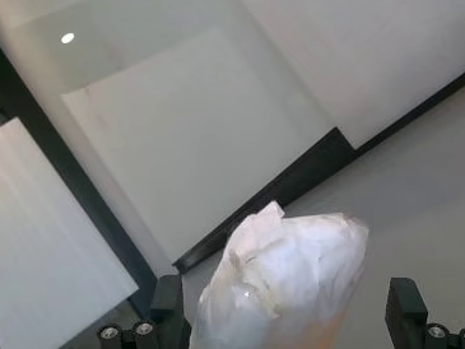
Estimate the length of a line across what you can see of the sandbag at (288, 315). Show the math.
Actual size ≈ 4.2 cm
Endpoints: (208, 283), (334, 334)
Size in pixels = sqrt((334 - 208)^2 + (334 - 283)^2) = 136 px
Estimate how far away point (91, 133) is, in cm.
191.6
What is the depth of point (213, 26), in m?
0.875
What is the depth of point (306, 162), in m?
0.847
